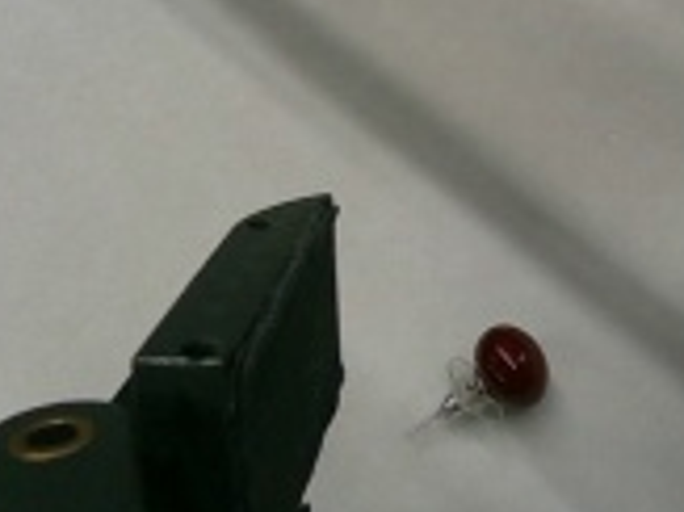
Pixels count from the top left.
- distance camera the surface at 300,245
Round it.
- 0.08 metres
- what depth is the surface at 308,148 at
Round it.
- 0.16 metres
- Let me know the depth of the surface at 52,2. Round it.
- 0.20 metres
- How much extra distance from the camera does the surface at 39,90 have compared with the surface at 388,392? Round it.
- 0.06 metres
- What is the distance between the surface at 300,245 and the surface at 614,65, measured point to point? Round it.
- 0.08 metres
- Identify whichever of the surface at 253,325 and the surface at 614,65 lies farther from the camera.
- the surface at 614,65
